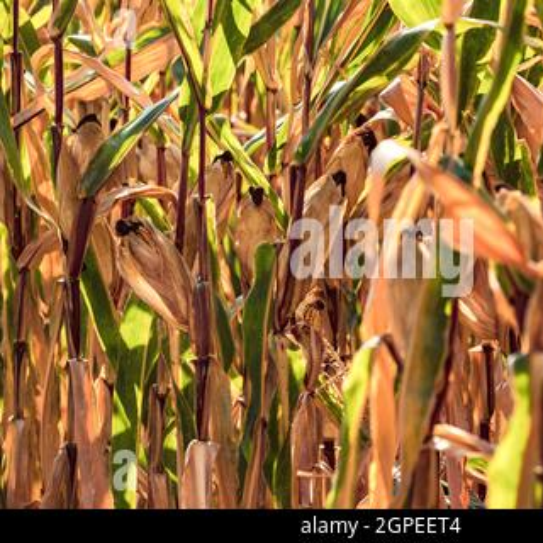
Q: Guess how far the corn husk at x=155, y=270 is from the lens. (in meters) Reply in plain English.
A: Along the camera's viewing axis, the corn husk at x=155, y=270 is 4.15 meters out.
